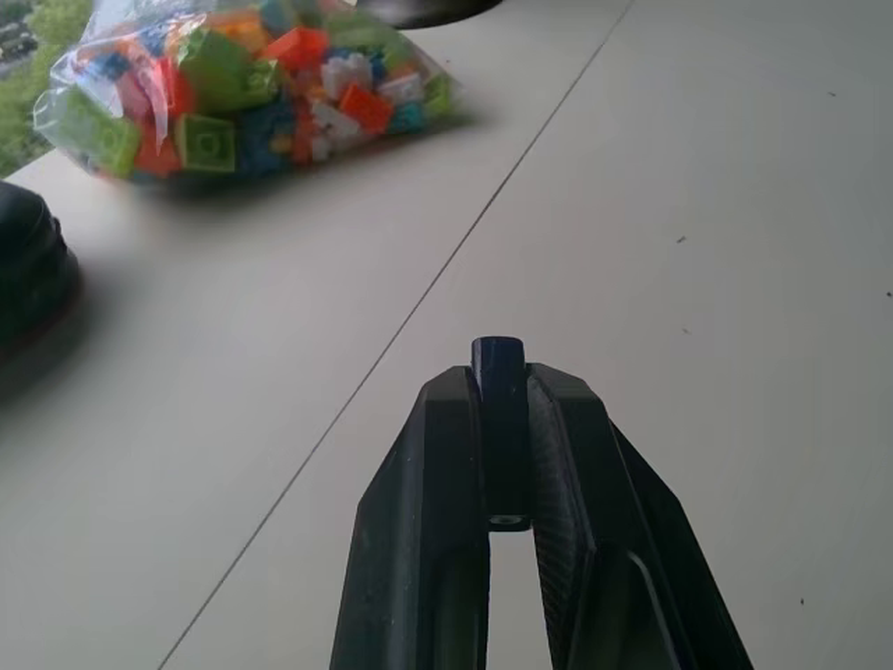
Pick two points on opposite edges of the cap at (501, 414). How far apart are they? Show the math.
Physical span ≈ 3.2 cm
Opposite edges: (498, 336), (506, 530)
Apparent span = √((506 − 498)² + (530 − 336)²) = 194 px
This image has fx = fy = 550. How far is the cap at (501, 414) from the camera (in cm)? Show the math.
Depth = focal length × physical span / apparent span = 550 × 3.2 / 194 = 9.1 cm
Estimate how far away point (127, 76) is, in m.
0.28
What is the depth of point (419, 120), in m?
0.34
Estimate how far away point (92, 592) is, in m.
0.17
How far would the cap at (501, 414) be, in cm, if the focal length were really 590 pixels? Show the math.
Depth = focal length × physical span / apparent span = 590 × 3.2 / 194 = 9.7 cm
